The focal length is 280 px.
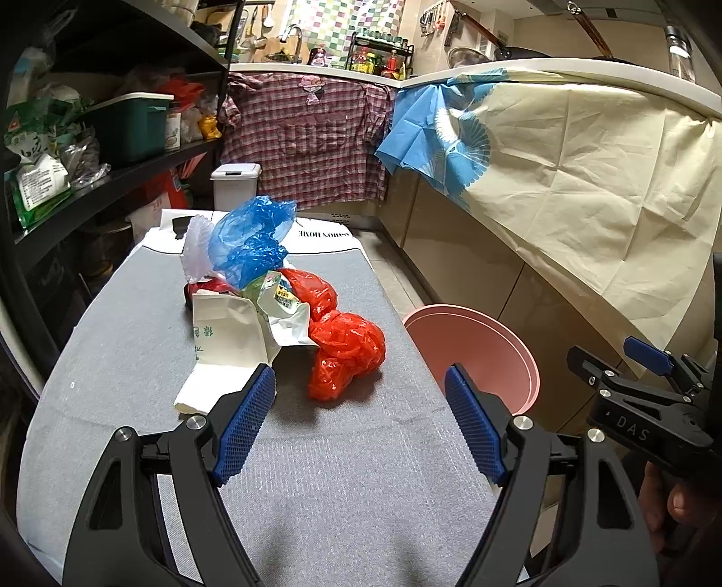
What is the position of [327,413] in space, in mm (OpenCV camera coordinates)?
(-31, 111, 240)

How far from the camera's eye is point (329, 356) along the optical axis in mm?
251

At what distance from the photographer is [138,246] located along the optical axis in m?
0.414

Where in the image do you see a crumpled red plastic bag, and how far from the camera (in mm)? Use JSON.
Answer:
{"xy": [345, 357], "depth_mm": 246}

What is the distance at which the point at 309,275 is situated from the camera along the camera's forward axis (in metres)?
0.284

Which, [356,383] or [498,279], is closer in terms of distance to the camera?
[356,383]

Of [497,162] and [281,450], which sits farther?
[497,162]

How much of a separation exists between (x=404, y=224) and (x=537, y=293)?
702mm

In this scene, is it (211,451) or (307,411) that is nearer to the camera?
(211,451)

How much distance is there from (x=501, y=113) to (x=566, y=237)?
0.320 meters

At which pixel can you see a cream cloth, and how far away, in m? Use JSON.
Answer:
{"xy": [587, 194], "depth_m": 0.318}

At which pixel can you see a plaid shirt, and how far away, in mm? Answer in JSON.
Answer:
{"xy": [307, 140], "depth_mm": 1108}

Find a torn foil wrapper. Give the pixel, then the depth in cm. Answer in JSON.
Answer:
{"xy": [284, 312], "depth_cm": 21.2}

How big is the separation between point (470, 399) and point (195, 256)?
283 millimetres

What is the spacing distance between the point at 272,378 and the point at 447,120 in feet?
2.811

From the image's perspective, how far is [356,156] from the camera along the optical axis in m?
1.183

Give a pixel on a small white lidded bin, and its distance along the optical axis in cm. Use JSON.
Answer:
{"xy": [235, 185], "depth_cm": 94.7}

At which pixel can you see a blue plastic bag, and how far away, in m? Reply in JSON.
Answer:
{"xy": [251, 242], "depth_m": 0.263}

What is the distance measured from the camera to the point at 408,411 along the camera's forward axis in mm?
250

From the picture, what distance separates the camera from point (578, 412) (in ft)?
1.162

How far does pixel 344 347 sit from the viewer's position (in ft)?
0.814

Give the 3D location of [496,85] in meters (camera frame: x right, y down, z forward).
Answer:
(0.315, -0.487, 0.456)

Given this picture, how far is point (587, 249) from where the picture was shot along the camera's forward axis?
32.0cm
